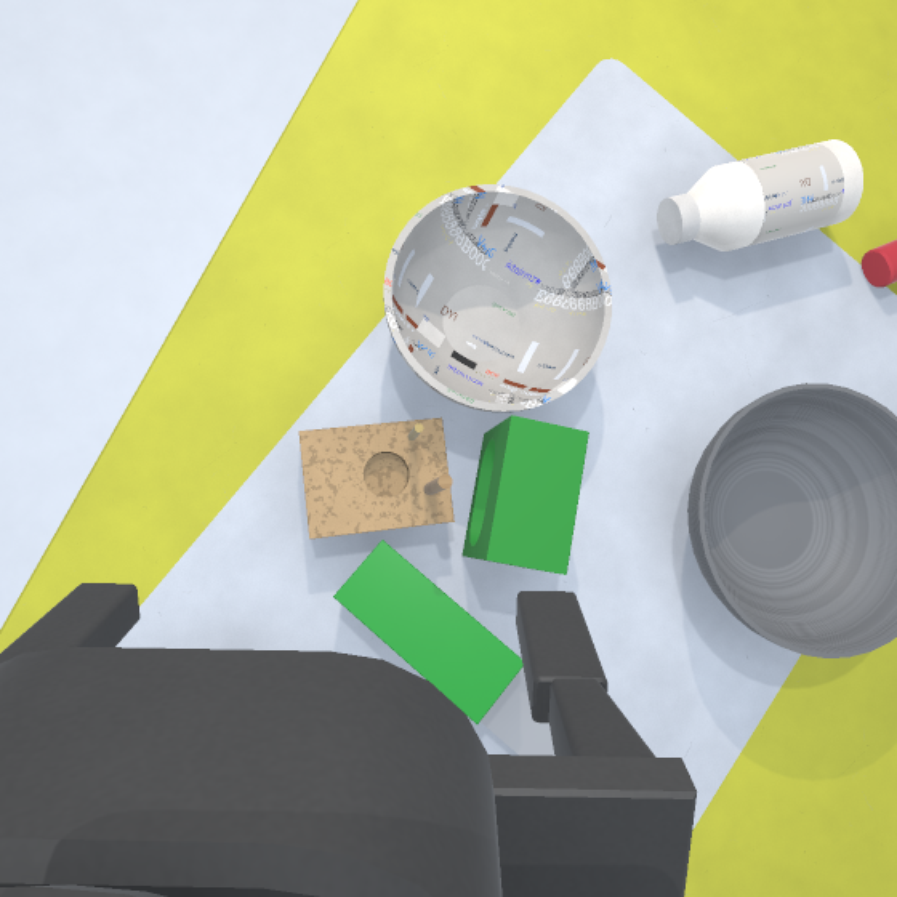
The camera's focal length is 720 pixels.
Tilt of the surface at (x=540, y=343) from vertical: 49°
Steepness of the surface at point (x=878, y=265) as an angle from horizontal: 89°
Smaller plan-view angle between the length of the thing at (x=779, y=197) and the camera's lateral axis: 17°
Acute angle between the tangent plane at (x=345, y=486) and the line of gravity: 90°
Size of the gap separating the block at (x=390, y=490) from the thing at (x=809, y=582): 0.140 metres
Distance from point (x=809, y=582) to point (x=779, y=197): 0.249 metres
